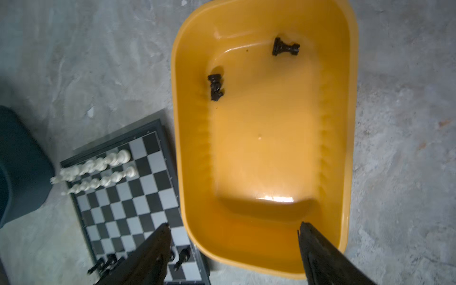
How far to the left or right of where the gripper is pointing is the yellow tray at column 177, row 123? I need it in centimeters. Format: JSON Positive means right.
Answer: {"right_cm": -5.9}
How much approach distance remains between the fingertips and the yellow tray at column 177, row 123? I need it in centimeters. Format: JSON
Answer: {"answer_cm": 9.9}
